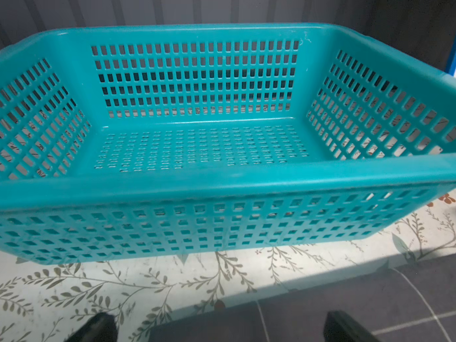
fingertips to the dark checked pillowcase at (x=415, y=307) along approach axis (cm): 3.0
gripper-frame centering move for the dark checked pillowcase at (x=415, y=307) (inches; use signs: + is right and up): [4.8, -1.2]
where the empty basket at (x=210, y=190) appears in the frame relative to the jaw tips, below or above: above
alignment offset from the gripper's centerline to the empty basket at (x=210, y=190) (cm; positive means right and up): [-0.3, 5.2]
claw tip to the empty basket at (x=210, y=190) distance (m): 0.054
